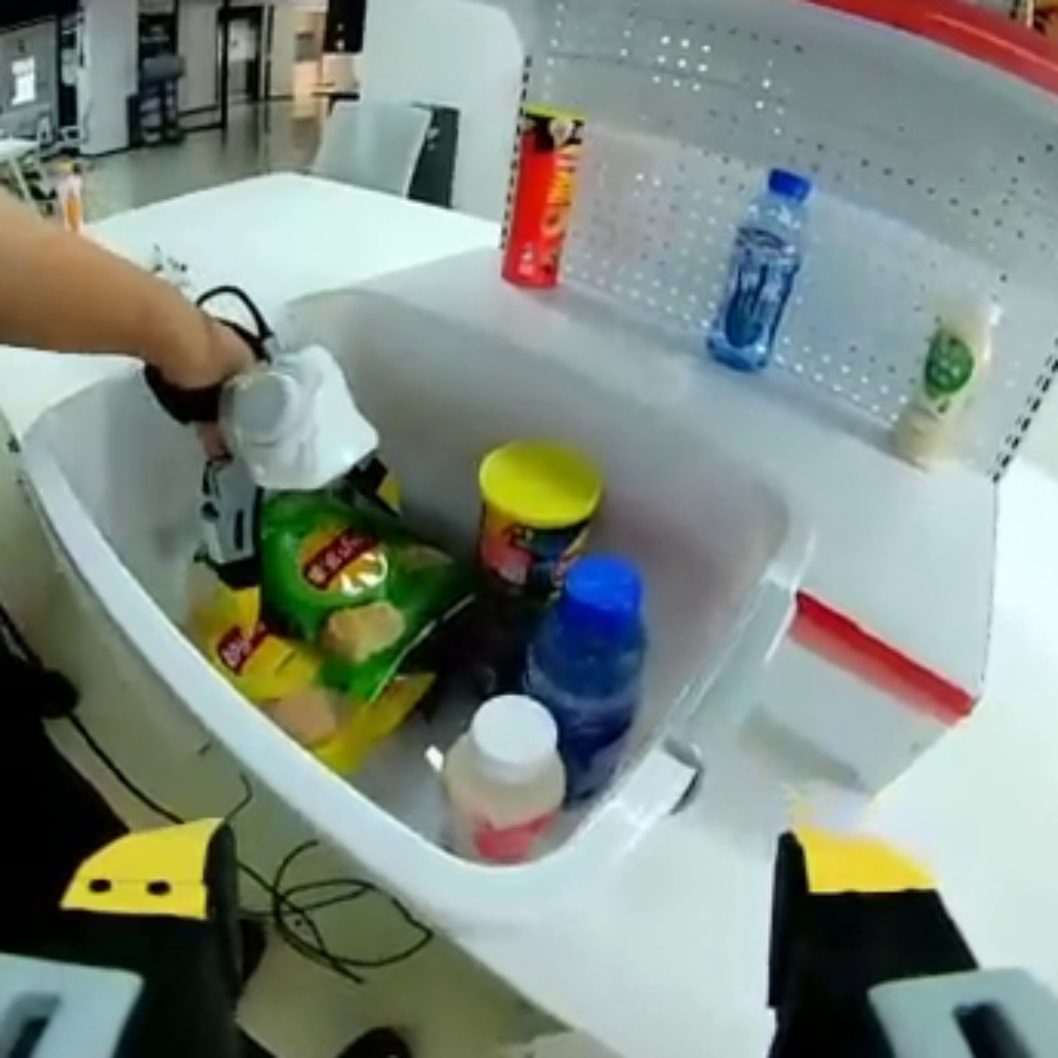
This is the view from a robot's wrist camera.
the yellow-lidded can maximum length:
9.2 cm
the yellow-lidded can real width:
5.8 cm
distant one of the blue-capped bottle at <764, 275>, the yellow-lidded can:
the blue-capped bottle
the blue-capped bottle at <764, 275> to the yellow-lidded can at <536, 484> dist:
35.9 cm
